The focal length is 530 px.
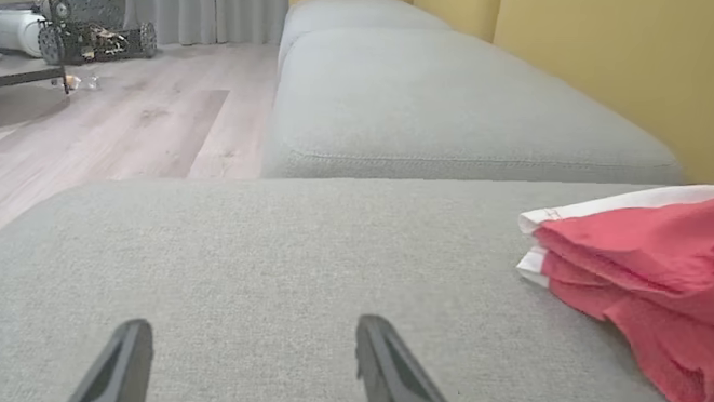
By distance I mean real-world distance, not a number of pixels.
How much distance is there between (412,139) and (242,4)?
3266mm

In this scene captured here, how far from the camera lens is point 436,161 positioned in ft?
2.39

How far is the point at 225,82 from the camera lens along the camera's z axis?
2631mm

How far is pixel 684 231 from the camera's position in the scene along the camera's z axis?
32.9cm

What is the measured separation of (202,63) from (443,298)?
3.02 metres

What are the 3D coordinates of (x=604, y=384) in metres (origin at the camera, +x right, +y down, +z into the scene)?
(0.124, 0.093, 0.282)

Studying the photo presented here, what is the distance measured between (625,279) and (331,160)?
1.532 feet

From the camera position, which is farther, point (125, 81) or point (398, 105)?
point (125, 81)

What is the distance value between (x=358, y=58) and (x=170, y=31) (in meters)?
2.91

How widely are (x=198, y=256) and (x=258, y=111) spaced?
1.89 m

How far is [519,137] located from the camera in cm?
77.3

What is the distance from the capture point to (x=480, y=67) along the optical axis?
1.10 m

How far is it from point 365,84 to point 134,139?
3.686ft

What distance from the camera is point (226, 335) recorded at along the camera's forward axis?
0.29 meters

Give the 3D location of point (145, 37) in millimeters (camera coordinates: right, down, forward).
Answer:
(-1263, -989, 3166)

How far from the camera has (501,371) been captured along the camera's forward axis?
0.28m

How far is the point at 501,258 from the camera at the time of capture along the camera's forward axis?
1.261 ft

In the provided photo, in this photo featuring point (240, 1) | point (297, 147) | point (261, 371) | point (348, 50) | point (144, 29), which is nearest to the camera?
point (261, 371)

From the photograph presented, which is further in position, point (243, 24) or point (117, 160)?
point (243, 24)

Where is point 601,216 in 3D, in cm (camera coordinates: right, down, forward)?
(14.4, 1.1, 35.2)

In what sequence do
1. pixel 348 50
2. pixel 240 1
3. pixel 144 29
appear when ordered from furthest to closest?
1. pixel 240 1
2. pixel 144 29
3. pixel 348 50

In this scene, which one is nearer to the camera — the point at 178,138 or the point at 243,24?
the point at 178,138

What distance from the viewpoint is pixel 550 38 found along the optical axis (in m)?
1.35
